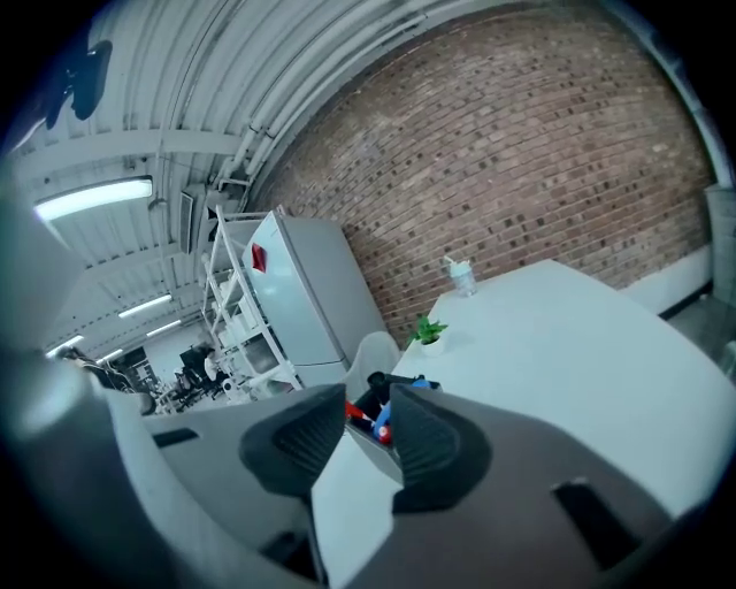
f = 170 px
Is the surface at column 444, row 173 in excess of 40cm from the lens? Yes.
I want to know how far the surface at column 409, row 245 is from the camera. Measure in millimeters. Around 1090mm.
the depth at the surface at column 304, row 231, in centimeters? Around 91.5cm.
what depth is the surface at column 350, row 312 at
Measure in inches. Around 40.2in.
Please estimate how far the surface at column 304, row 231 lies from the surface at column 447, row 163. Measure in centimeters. Around 92.6cm.
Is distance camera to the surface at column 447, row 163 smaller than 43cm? No.
